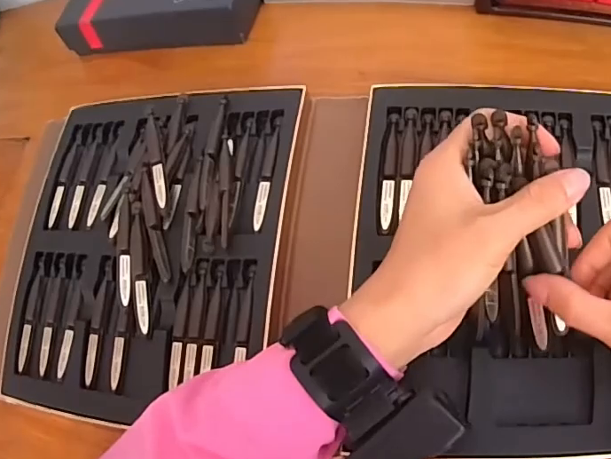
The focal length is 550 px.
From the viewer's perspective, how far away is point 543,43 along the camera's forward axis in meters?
0.39

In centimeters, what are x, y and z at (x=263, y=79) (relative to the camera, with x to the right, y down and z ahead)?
(-3.7, -11.7, 42.6)

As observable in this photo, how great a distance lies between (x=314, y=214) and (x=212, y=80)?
0.16 m

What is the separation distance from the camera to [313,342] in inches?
9.62

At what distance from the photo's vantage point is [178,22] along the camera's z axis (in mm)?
428

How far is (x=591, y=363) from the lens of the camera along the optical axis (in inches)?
10.69

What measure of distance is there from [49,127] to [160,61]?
0.395ft

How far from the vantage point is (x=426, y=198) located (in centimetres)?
25.5

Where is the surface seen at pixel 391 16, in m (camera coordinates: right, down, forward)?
(0.064, -0.176, 0.427)

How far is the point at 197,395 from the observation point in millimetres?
259

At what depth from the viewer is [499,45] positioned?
39.3 cm

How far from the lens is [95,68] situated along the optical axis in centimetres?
48.8

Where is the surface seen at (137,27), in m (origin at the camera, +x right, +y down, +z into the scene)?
(-0.159, -0.172, 0.447)

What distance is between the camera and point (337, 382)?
0.787 feet
